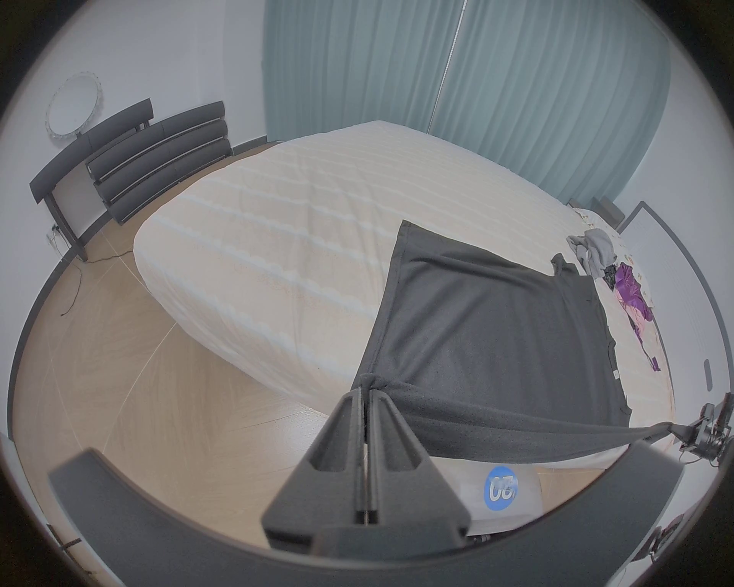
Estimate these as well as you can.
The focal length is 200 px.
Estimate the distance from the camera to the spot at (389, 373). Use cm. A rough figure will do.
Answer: 19
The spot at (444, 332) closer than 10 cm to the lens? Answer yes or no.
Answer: no
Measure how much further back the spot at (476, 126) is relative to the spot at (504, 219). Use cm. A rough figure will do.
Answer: 60
